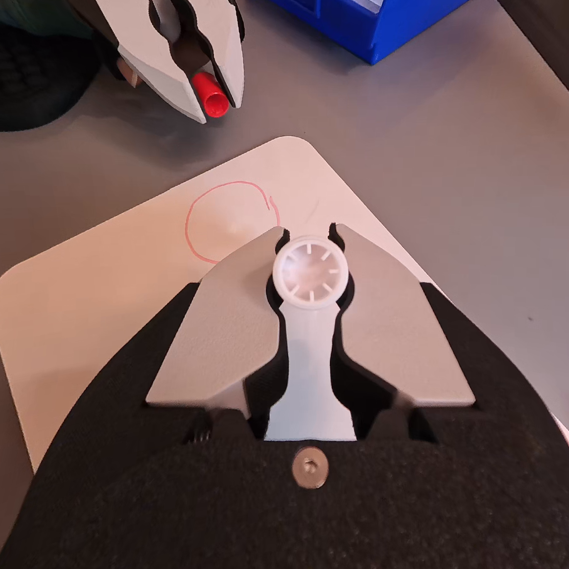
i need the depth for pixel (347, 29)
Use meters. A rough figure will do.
0.24 meters
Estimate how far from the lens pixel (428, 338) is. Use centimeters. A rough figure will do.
8 centimeters
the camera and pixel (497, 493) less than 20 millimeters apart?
No
